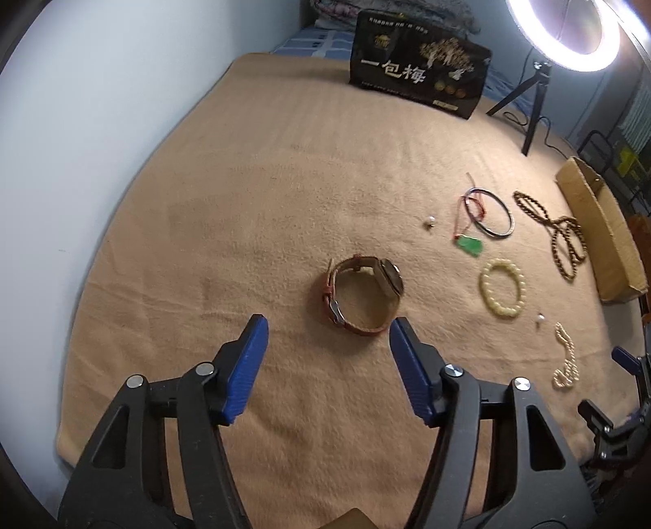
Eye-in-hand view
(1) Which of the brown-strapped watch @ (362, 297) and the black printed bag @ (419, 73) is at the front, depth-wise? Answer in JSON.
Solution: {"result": "brown-strapped watch"}
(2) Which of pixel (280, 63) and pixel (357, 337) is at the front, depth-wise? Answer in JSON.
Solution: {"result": "pixel (357, 337)"}
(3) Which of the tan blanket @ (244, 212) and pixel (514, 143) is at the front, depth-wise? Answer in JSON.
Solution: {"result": "tan blanket @ (244, 212)"}
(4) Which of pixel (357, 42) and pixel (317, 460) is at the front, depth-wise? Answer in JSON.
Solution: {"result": "pixel (317, 460)"}
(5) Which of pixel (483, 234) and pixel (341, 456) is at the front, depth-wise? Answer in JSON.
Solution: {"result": "pixel (341, 456)"}
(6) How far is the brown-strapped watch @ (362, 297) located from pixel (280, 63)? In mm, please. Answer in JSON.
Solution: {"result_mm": 497}
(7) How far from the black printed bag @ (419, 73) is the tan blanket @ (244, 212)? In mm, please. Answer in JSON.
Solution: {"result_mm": 368}
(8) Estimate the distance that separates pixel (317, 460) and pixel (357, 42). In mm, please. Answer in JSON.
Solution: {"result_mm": 522}
